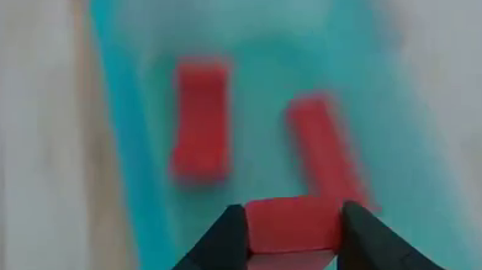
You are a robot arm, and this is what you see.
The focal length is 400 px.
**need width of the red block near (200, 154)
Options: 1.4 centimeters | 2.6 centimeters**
2.6 centimeters

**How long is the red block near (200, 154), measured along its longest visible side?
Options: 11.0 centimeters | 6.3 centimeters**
6.3 centimeters

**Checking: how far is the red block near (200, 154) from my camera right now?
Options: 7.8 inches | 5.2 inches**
7.8 inches

